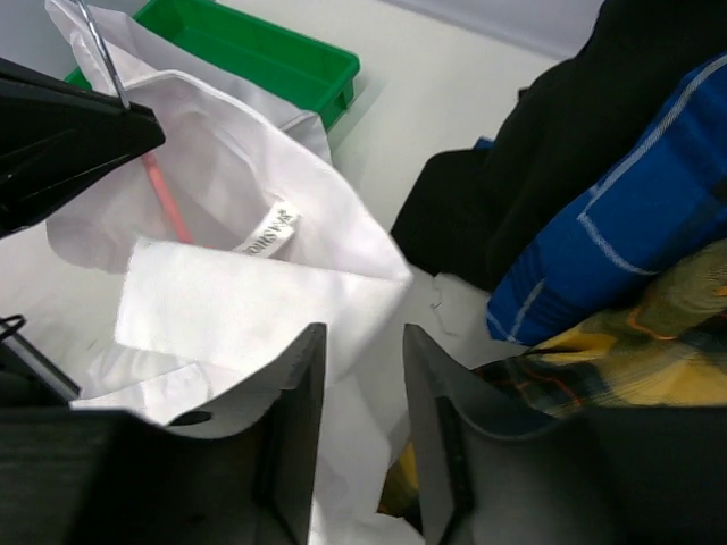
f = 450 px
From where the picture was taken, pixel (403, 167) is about 58.1 cm away.
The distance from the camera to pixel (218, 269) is 18.4 cm.
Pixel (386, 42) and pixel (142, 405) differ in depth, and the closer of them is pixel (142, 405).
